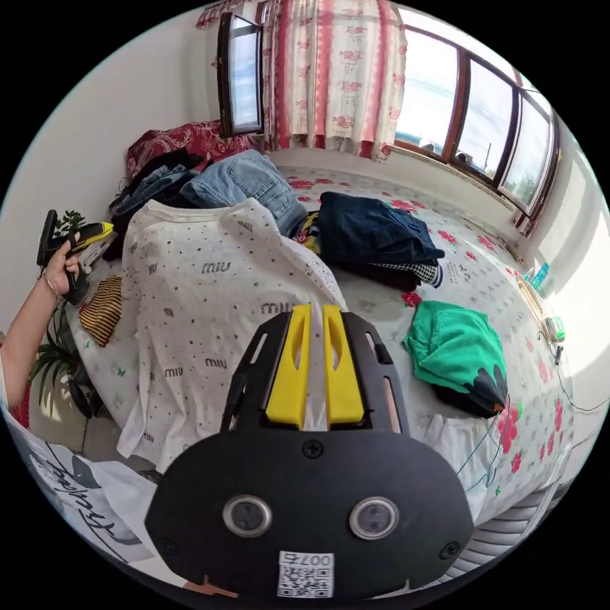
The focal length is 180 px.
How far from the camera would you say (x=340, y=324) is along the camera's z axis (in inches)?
3.91

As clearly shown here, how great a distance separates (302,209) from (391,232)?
30.2 centimetres

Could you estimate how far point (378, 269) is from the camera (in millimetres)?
504

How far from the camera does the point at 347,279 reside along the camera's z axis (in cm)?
53.6

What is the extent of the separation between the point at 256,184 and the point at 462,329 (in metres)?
0.66

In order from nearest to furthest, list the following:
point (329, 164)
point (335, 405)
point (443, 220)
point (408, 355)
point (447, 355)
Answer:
point (335, 405) → point (447, 355) → point (408, 355) → point (443, 220) → point (329, 164)

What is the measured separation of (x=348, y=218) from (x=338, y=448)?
50.1 centimetres

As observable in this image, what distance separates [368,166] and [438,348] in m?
1.45

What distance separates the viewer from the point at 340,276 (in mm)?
543

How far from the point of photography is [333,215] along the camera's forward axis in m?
0.44

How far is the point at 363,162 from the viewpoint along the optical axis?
107.1 cm

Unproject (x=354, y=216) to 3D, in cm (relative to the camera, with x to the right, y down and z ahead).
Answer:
(14.0, -25.8, 43.9)

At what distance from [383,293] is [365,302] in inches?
2.92

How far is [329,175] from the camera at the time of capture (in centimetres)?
119.1

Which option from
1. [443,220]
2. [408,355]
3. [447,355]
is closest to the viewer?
[447,355]

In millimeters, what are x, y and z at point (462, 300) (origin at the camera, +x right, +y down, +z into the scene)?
(584, -36, 504)

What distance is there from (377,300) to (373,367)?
46.0 centimetres

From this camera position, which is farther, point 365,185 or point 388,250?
point 365,185

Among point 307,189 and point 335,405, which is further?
point 307,189

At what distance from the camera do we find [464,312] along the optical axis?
36.6 cm

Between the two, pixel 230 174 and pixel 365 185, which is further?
pixel 365 185

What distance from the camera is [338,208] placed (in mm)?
451

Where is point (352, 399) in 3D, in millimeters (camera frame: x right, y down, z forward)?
(19, 34, 63)
